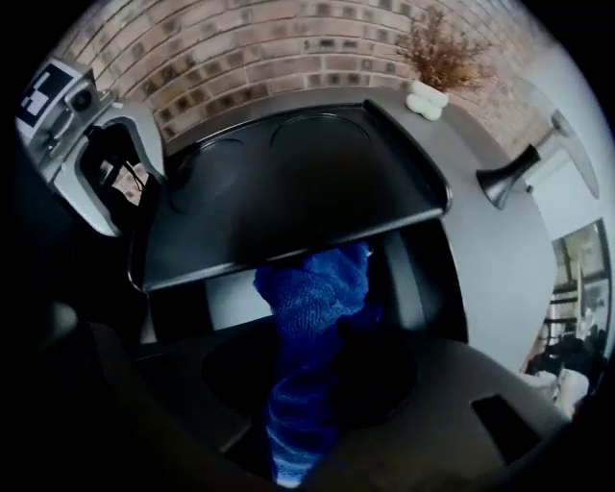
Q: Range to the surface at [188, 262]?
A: Roughly 75 millimeters.
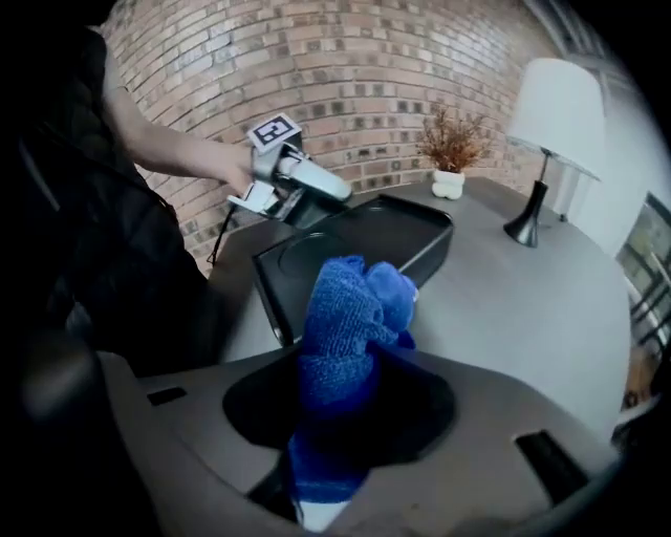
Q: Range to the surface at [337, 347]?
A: Roughly 74 millimeters.
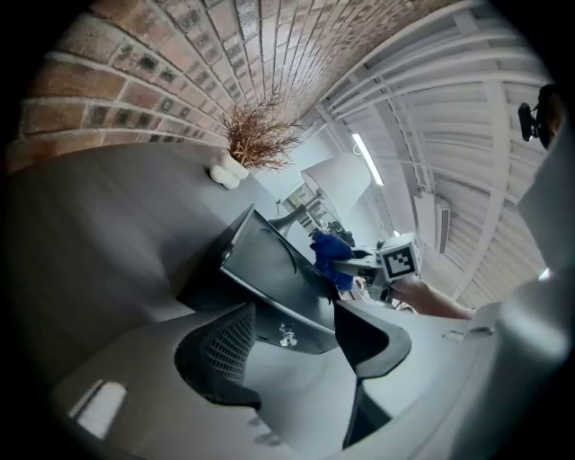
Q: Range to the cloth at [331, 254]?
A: Roughly 316 millimeters.
